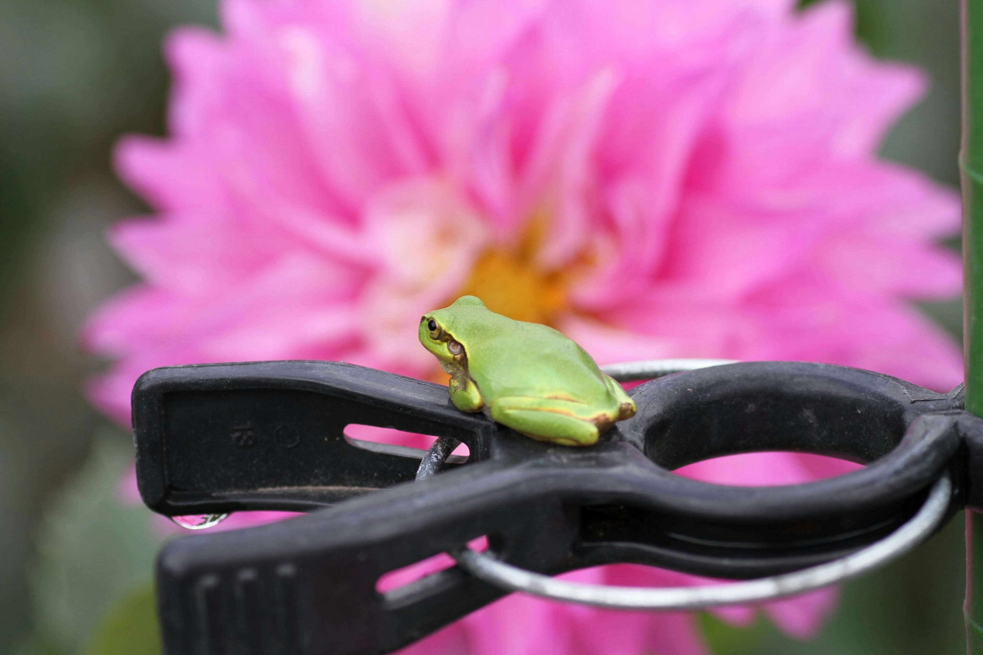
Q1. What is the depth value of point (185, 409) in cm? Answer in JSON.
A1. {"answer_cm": 19.7}

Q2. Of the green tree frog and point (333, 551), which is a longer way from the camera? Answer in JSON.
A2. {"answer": "green tree frog"}

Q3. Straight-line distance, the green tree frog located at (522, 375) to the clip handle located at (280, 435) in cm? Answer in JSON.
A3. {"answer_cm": 3.0}

